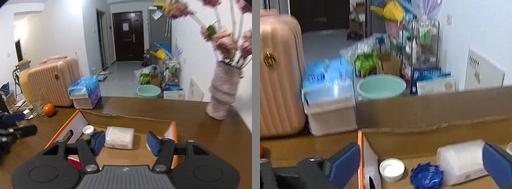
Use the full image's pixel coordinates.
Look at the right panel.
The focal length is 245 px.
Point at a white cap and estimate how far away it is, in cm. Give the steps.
Position in the image: (392, 169)
Edges: (379, 170), (405, 170)
Size in pixels = 405 - 379 = 26 px
True size ≈ 4.2 cm
Depth = focal length · true size / size in pixels = 245 · 4.2 / 26 = 39.6 cm
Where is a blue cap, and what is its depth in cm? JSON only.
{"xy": [426, 173], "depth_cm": 37.1}
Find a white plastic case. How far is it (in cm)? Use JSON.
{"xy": [464, 162], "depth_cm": 37.1}
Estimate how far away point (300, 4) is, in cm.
396.6
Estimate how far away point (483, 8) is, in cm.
142.0
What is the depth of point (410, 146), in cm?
41.5
